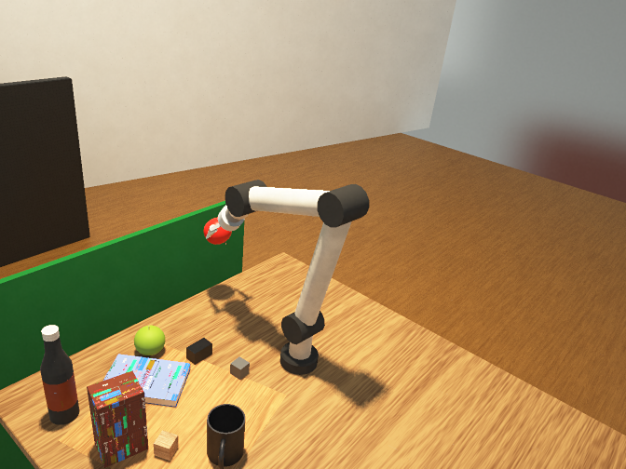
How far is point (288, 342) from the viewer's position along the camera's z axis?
4.409 ft

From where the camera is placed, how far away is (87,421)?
1104 mm

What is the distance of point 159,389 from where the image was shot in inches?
46.38

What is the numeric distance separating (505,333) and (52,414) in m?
2.285

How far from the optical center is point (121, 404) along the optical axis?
37.97 inches

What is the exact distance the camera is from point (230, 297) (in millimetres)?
1548

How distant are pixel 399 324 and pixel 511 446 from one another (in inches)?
17.64

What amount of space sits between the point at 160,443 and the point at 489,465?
0.687 meters

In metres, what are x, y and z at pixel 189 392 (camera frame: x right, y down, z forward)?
(-0.287, 0.367, 1.207)

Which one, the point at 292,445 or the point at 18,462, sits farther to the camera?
the point at 18,462

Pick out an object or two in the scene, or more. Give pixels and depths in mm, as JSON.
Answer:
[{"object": "bottle", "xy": [58, 380], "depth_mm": 1031}, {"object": "box", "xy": [118, 418], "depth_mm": 976}, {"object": "mug", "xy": [225, 442], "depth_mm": 1012}, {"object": "block", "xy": [239, 368], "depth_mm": 1248}]

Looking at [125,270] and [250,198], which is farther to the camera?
[125,270]

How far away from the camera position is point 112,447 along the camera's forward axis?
99.8cm

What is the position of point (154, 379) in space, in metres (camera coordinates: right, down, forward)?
(-0.369, 0.337, 1.203)

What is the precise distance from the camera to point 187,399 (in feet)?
3.893

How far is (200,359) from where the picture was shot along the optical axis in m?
1.295

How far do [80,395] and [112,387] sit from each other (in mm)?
239

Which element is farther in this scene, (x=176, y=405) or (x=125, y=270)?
(x=125, y=270)
